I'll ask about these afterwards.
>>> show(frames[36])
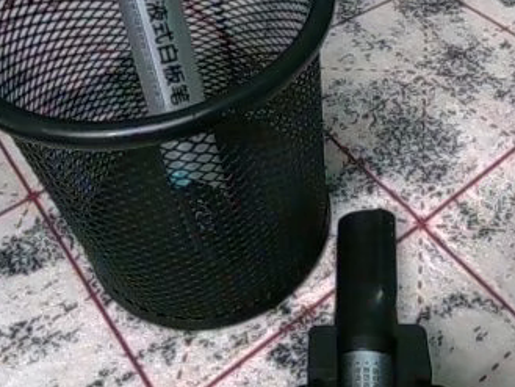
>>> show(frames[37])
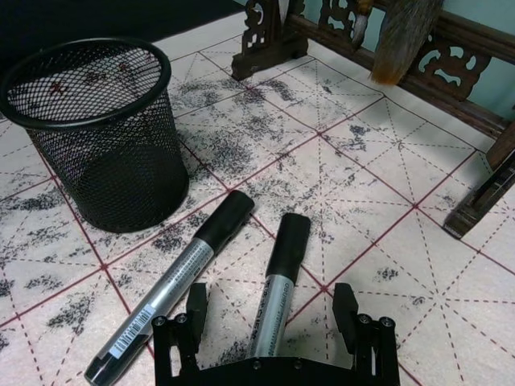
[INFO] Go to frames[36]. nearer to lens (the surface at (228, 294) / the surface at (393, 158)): The surface at (228, 294).
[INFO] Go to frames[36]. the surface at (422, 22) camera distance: 26.8 centimeters.
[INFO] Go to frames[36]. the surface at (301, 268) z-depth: 19.8 centimeters.
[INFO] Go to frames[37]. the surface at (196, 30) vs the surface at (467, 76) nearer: The surface at (467, 76).
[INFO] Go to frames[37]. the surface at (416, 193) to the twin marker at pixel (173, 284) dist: 19.1 centimeters.
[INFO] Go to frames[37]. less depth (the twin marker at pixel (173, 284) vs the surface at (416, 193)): The twin marker at pixel (173, 284).
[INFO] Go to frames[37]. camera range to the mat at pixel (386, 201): 23.9 centimeters.
